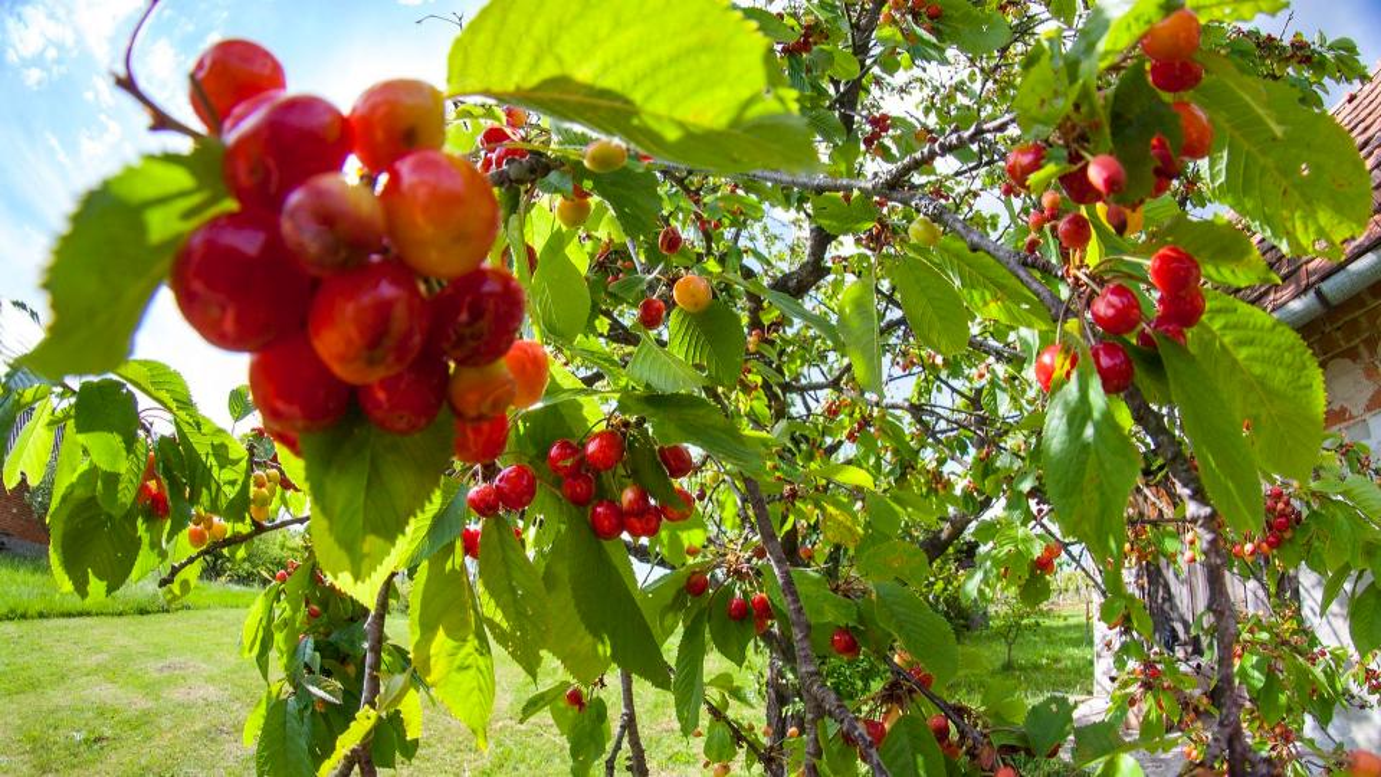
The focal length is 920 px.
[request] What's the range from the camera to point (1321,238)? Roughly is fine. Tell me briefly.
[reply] Relative to the camera, point (1321,238) sits at a depth of 27 cm.
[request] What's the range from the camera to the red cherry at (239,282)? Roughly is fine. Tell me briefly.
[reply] Relative to the camera, the red cherry at (239,282) sits at a depth of 15 cm.
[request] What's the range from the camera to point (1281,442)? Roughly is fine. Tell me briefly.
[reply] Relative to the camera, point (1281,442) sits at a depth of 28 cm.
